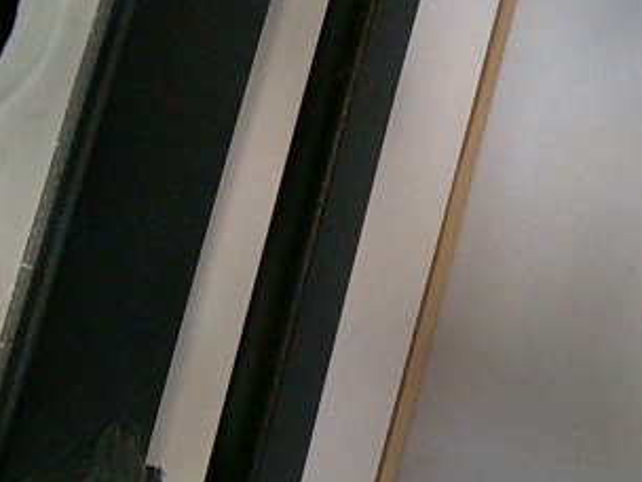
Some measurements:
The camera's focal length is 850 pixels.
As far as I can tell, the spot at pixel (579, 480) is 24 centimeters from the camera.
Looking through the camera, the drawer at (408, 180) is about 24 centimeters away.
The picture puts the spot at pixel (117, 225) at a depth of 12 centimeters.
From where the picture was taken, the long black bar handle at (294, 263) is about 11 centimeters away.
